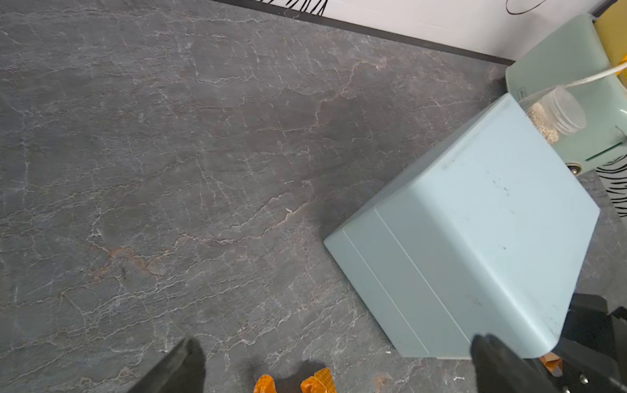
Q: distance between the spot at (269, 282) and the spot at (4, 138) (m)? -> Around 0.239m.
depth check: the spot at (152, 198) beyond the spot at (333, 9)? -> No.
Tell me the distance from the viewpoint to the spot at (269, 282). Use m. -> Around 0.315m.
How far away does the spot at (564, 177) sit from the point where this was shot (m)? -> Around 0.275m.
